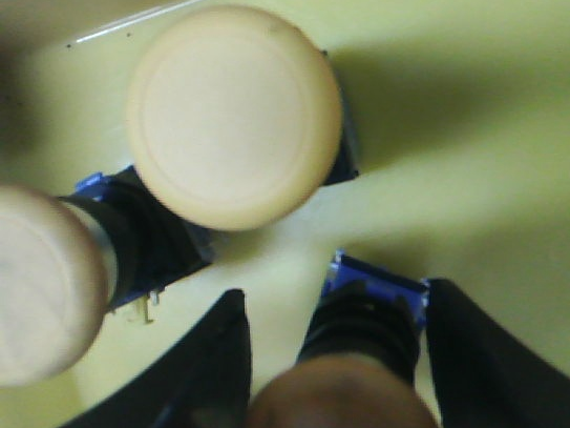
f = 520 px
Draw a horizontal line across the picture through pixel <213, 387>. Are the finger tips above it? yes
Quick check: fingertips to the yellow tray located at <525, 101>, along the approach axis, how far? approx. 5.9 cm
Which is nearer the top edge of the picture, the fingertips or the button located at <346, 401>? the fingertips
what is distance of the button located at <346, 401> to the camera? approx. 7.9 cm
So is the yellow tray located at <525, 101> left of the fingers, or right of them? right
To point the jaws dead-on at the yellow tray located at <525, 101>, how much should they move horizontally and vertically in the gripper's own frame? right: 5.5 cm; up: 3.9 cm
